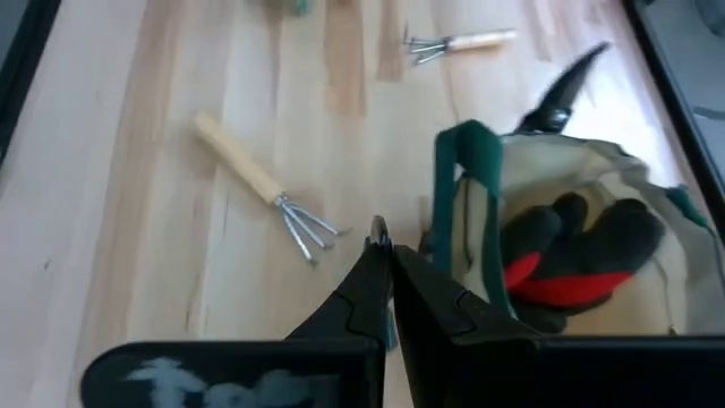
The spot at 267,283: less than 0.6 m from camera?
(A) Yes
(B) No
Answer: (A)
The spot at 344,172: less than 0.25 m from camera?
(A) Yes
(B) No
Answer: (B)
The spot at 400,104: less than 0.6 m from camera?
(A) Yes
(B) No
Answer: (A)
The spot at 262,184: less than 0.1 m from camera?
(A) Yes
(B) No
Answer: (B)
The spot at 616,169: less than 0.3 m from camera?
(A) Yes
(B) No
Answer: (A)
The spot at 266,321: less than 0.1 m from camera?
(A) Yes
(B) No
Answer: (B)
